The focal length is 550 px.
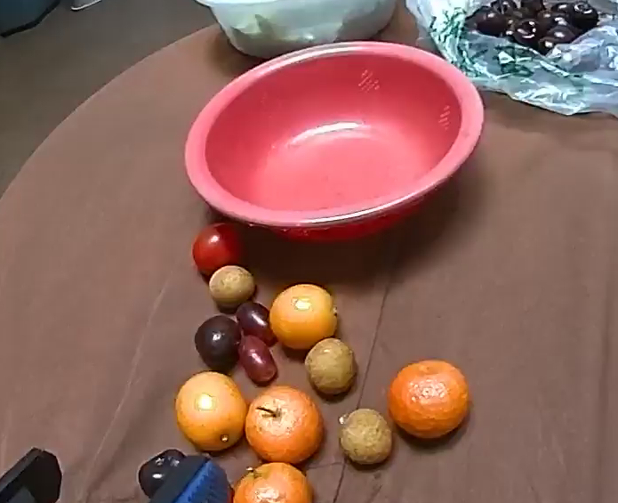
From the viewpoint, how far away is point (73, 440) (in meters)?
0.294

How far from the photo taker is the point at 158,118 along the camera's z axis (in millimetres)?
493

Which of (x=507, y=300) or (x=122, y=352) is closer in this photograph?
(x=507, y=300)

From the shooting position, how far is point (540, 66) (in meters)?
0.361

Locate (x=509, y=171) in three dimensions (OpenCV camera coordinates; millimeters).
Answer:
(138, -58, 362)

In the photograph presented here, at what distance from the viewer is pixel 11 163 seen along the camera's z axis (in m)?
1.450

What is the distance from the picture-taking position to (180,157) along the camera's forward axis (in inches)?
17.45

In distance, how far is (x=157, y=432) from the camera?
0.937 ft

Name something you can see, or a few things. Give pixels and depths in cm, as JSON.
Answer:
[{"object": "empty red bowl", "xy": [337, 137], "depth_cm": 41.4}, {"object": "orange", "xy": [272, 499], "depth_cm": 22.2}]

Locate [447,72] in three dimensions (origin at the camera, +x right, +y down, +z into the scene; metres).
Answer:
(0.091, -0.126, 0.356)

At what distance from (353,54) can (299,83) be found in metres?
0.046

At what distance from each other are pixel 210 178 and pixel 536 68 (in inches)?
9.63

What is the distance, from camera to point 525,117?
39.9 centimetres

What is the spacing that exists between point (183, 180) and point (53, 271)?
0.124 m

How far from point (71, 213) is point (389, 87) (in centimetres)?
27.7

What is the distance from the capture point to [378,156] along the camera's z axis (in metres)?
0.391

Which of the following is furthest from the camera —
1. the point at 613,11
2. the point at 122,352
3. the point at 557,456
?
the point at 613,11

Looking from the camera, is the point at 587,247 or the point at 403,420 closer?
the point at 403,420
